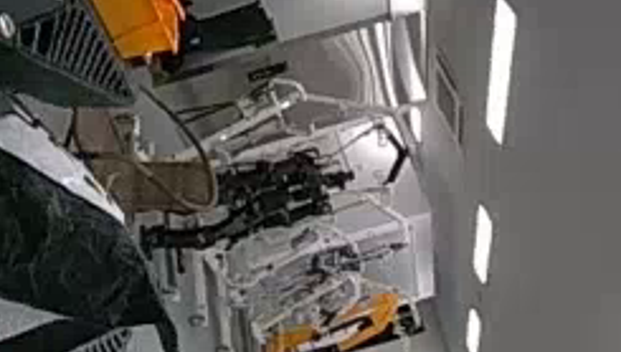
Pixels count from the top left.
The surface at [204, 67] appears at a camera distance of 521 cm.
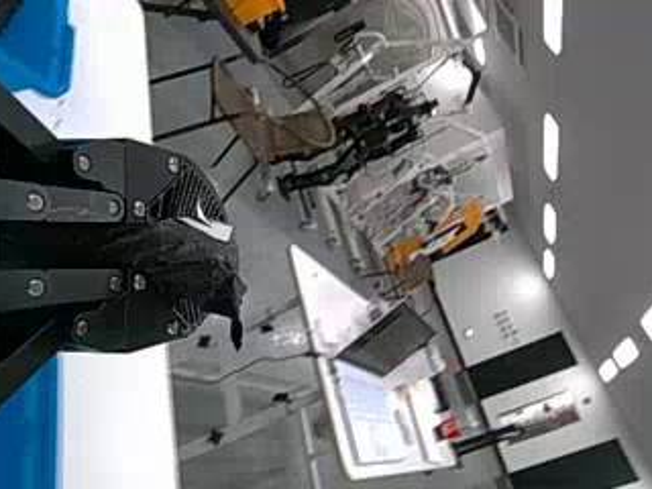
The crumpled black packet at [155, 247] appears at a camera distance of 15 cm.
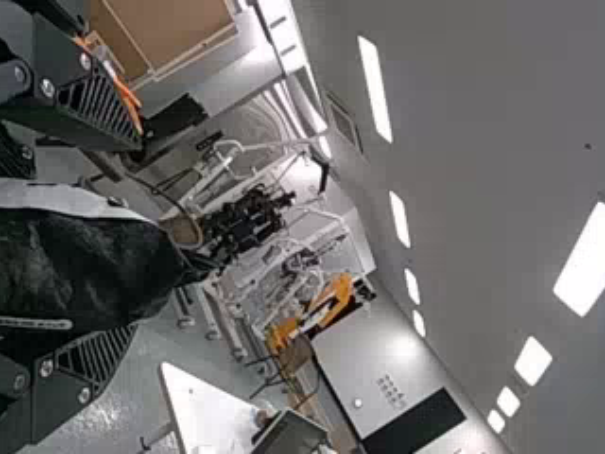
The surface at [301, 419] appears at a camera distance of 101 cm.
